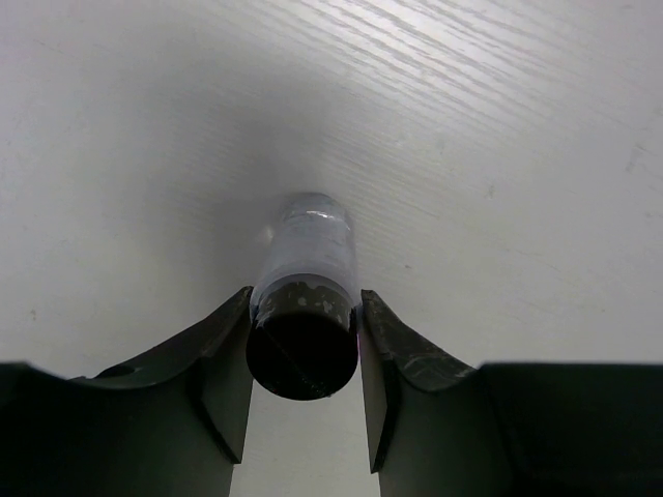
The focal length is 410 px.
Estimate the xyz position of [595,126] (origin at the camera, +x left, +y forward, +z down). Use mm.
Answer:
(-119, 176, -55)

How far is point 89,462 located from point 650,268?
251 mm

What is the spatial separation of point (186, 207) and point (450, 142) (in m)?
0.123

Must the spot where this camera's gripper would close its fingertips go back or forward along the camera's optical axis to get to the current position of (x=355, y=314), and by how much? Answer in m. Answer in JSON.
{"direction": "back", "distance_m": 0.027}

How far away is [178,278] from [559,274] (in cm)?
19.4

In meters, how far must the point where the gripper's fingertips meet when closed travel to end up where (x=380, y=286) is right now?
0.067

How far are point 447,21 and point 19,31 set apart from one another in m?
0.168

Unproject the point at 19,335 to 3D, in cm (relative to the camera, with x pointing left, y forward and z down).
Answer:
(16.5, 21.8, 4.5)

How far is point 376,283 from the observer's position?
0.207m

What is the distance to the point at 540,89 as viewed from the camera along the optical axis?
169mm

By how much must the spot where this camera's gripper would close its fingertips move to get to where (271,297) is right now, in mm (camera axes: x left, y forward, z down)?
(9, -35, -4)

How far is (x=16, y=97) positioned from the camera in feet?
0.551

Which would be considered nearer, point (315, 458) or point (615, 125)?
point (615, 125)

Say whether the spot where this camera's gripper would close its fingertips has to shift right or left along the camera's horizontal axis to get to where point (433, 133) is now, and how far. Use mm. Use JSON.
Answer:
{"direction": "right", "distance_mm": 53}

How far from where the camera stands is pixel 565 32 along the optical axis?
160 millimetres

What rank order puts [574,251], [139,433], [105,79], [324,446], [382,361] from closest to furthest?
[139,433]
[382,361]
[105,79]
[574,251]
[324,446]

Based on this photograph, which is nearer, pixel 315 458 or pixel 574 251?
pixel 574 251

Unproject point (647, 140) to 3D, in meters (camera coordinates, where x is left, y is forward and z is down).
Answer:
(-0.144, 0.178, -0.050)

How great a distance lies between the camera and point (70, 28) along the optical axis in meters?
0.158

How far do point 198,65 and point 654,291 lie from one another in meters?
0.249

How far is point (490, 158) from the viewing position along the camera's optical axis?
18.1 centimetres

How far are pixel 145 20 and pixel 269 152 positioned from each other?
6.9 cm

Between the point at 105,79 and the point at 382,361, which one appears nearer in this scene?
the point at 382,361

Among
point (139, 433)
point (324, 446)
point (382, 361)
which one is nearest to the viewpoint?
point (139, 433)

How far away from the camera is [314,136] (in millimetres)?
176

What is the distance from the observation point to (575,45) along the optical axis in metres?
0.162

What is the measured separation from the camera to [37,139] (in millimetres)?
175
